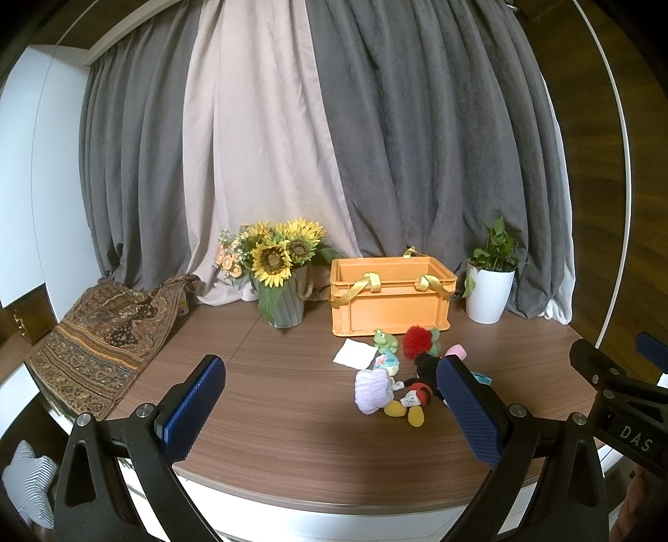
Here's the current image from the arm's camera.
### The spot at pixel (364, 72) and the spot at pixel (211, 231): which of them is farther from the lens? Reply in plain English.
It's the spot at pixel (211, 231).

### Tell me the distance between the camera and the spot at pixel (494, 256). Measure in millimeters. Reply in plain English.
It's roughly 566 mm from the lens.

### What's the distance from my viewpoint to the spot at pixel (244, 394), in millimeters? Reply in plain English.
I'd say 428 mm.

### Depth to the spot at pixel (480, 307), please. Measure in millimeters. Reply in plain English.
About 588 mm.

